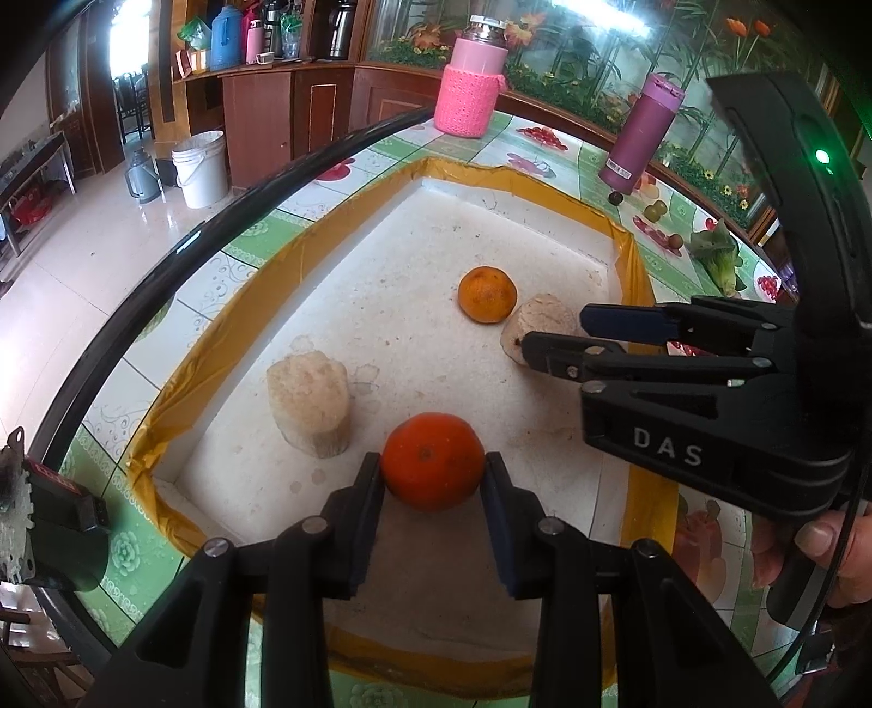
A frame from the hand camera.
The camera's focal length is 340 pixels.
Check whether the width of the deep orange fruit at (434, 456) is under 2.1 centimeters. Return a boolean.
False
